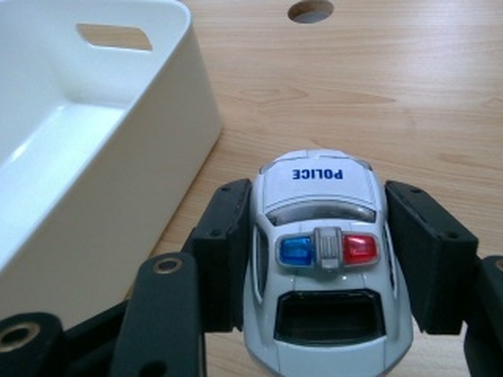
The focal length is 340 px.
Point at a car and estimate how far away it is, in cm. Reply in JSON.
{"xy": [327, 313], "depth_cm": 7.8}
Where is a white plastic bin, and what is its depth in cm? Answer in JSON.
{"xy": [88, 123], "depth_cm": 30.7}
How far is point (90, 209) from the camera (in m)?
0.16
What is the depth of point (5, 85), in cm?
28.4
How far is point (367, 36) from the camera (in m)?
0.32
